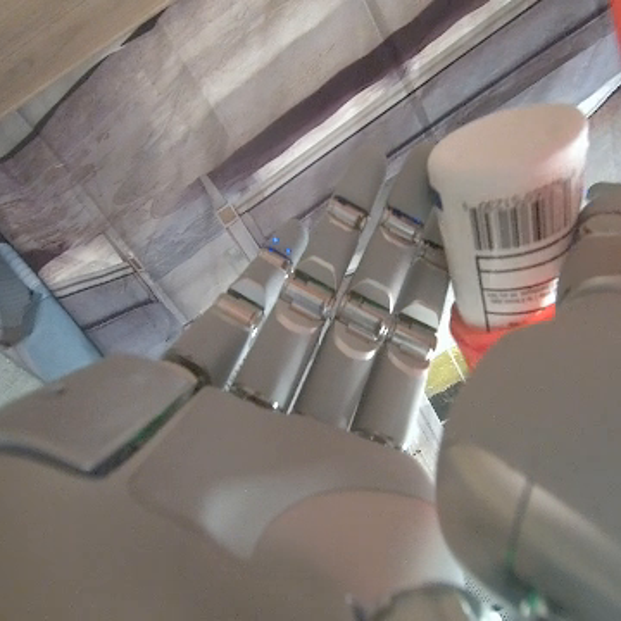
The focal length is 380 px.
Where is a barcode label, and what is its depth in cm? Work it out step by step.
Pixel: (516, 221)
Opposite edges: (521, 196), (534, 241)
Size in pixels = √((534 − 521)² + (241 − 196)²) = 47 px
Actual size ≈ 1.1 cm
Depth = focal length × actual size ÷ size in pixels = 380 × 1.1 ÷ 47 = 8.9 cm
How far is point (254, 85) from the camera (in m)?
0.505
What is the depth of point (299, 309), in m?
0.109
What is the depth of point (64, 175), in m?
0.560
